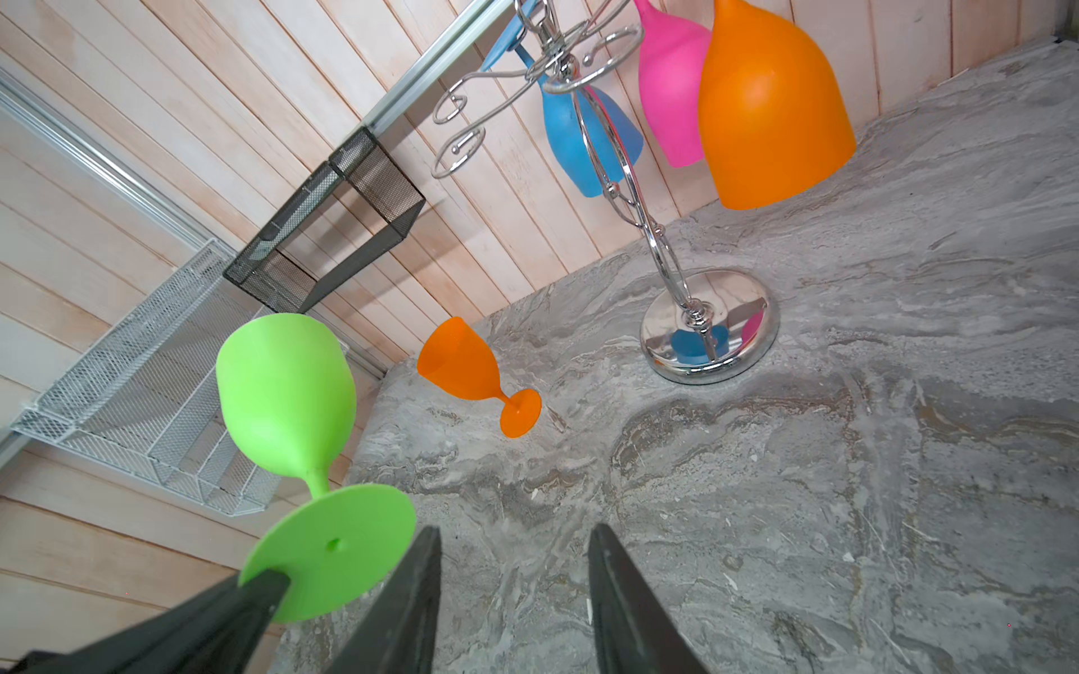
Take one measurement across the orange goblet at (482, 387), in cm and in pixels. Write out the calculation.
True size ≈ 18.6 cm
Edge pixels: (430, 336), (527, 431)
Size in the image = √((527 - 430)² + (431 - 336)²) = 136 px
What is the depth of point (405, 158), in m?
0.624
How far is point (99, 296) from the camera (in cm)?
61.6
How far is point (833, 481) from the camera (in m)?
0.295
